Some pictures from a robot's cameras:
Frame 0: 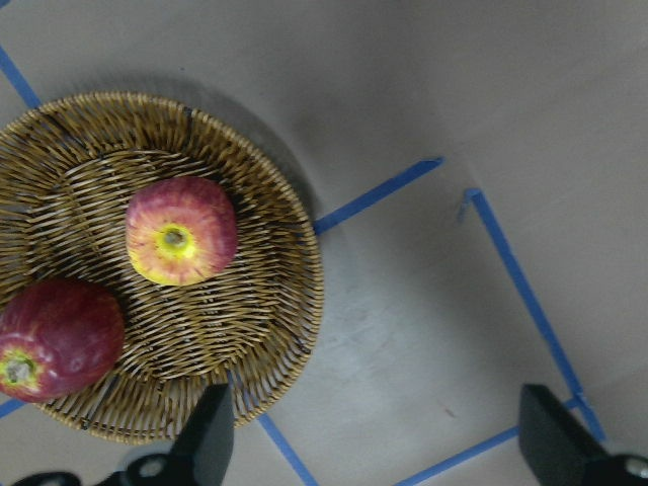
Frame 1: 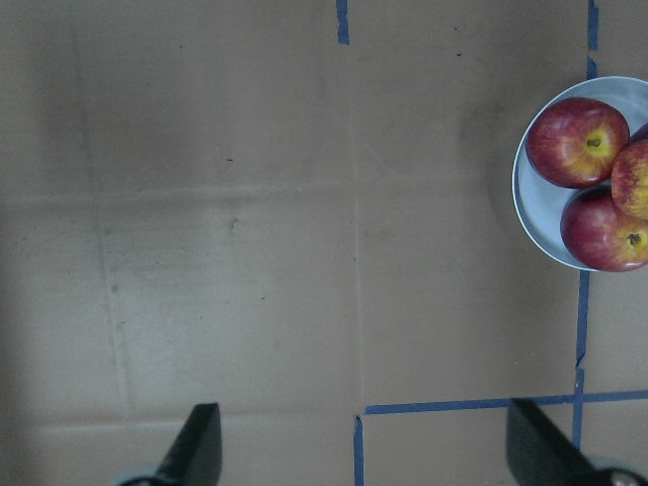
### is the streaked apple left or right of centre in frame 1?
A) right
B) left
A

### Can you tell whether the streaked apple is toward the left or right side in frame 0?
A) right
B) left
B

